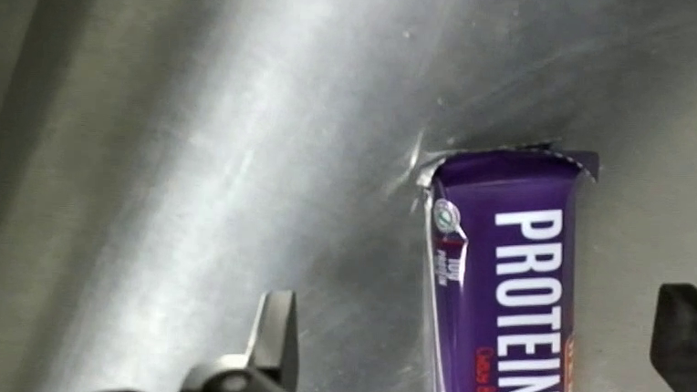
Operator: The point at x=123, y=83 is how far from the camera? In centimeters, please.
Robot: 17.3
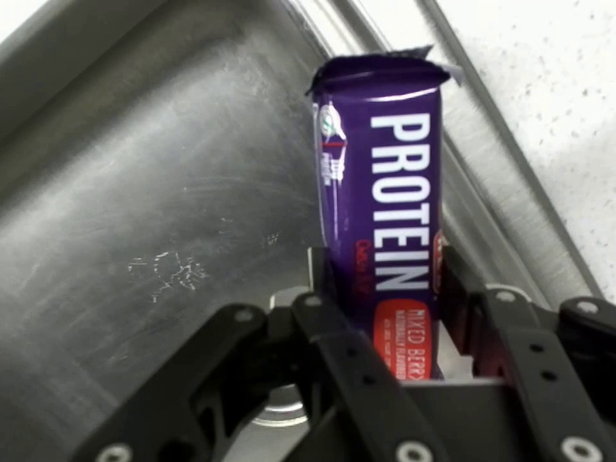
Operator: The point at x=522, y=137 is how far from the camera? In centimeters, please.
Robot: 23.0
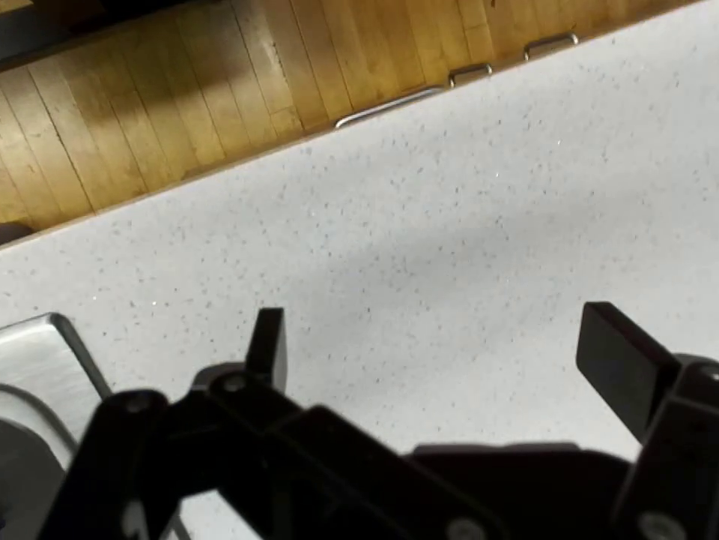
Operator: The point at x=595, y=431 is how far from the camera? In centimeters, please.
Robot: 43.0
